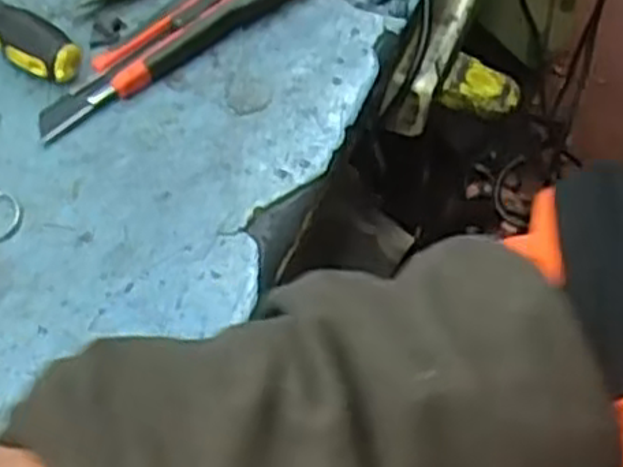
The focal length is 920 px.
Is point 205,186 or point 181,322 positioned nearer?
point 181,322

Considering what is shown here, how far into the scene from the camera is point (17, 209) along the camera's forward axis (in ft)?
1.443

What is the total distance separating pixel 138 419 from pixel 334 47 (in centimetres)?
28.3

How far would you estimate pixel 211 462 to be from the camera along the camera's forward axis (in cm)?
25.9

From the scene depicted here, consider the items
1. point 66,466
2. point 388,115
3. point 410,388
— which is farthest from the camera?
point 388,115

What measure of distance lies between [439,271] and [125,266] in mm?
159

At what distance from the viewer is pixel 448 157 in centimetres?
142.8

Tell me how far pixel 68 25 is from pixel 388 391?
0.319 meters

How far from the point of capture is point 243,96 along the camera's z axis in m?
0.479

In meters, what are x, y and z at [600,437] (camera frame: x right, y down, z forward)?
(0.095, 0.067, 0.320)

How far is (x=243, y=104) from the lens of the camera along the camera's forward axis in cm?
47.6

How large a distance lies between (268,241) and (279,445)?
174 mm

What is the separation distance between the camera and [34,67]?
1.545 feet

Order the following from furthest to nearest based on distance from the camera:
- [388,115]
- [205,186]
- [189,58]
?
[388,115], [189,58], [205,186]

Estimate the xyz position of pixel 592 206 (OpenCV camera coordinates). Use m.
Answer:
(0.104, -0.010, 0.355)

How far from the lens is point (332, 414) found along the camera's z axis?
10.85 inches

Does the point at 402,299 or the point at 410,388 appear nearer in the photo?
the point at 410,388

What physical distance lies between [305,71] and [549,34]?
3.378ft

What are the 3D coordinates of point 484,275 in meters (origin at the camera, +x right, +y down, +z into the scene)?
(0.060, 0.014, 0.332)

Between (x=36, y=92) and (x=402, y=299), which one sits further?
(x=36, y=92)

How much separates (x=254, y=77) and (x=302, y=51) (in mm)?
31

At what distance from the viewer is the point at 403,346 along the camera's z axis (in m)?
0.302

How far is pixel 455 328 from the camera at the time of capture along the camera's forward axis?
0.310 metres
